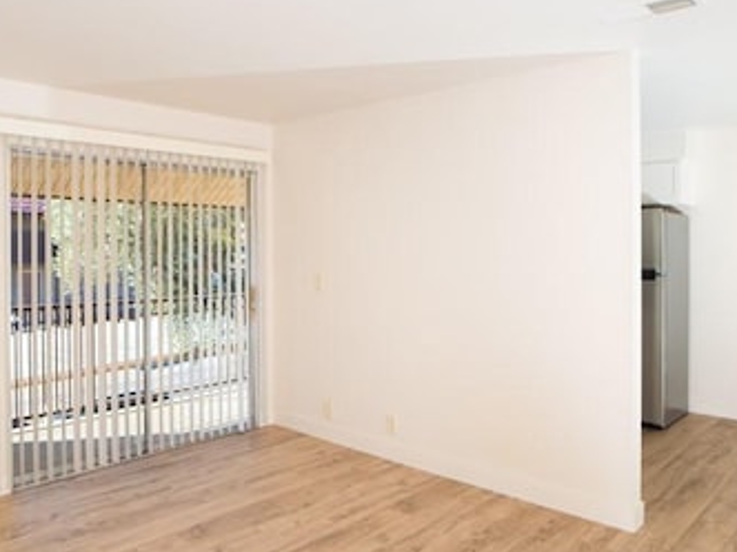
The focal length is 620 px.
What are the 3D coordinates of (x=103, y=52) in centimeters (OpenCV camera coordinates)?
(-145, -122, 326)

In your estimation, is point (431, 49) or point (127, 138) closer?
point (431, 49)

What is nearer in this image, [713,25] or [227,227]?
[713,25]

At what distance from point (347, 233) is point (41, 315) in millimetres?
2264

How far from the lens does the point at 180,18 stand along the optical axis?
2817 millimetres

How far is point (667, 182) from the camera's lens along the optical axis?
5872 mm

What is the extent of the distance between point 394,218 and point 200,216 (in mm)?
1544

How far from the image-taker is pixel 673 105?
15.7 ft

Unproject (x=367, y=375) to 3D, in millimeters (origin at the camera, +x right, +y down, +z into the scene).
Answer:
(-22, 766, 4779)

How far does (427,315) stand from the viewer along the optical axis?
4.40 meters

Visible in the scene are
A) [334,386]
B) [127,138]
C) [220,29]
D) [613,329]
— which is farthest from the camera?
[334,386]

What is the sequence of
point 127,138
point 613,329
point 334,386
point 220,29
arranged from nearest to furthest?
point 220,29 → point 613,329 → point 127,138 → point 334,386

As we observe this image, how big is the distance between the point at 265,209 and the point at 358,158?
1075 millimetres

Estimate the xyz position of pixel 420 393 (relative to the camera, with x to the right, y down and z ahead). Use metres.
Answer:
(0.36, 0.83, 4.43)

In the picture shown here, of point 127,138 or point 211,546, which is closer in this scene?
point 211,546

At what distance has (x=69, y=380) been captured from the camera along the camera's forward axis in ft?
13.3

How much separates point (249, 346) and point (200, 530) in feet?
6.92

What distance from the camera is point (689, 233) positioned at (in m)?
5.96

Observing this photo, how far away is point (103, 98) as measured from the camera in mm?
4189

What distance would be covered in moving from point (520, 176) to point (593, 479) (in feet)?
5.98

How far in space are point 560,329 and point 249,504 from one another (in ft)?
7.00

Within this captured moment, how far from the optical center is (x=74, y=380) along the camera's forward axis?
407 centimetres

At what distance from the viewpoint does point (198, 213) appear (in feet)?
15.8
